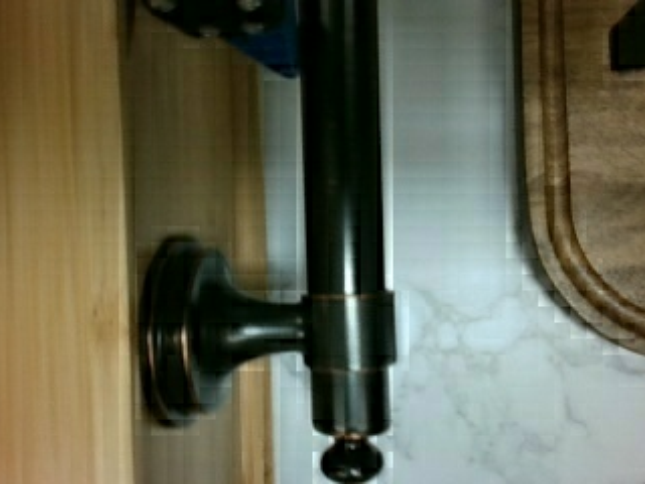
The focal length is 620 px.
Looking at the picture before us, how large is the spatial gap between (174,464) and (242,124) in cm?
12.1

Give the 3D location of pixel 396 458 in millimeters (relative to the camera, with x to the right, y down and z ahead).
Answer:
(29, 86, 247)

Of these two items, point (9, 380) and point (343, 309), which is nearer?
point (9, 380)

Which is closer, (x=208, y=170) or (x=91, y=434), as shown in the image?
(x=91, y=434)

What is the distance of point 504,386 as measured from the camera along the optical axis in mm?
241

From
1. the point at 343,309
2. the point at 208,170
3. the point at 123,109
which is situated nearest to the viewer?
the point at 123,109

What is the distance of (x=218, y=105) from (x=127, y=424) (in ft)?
0.373

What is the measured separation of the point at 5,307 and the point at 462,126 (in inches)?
6.87

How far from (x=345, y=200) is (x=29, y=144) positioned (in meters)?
0.073

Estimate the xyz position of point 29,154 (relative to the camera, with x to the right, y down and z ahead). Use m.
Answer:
(-0.060, -0.018, 0.127)

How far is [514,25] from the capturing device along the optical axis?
0.234 meters

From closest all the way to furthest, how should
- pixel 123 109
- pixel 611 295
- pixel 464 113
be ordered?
1. pixel 123 109
2. pixel 611 295
3. pixel 464 113

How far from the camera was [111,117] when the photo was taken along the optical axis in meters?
0.126

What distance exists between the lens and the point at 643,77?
21.8cm

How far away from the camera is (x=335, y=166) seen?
15.9 cm

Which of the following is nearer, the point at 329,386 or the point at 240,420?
the point at 329,386

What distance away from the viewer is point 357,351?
15.8 centimetres

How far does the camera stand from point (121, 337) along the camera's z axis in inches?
4.95

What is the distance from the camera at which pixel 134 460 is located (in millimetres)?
127

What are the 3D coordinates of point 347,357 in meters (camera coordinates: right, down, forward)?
(0.006, 0.029, 0.158)

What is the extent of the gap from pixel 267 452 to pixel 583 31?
0.643 feet

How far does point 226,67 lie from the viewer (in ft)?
0.698
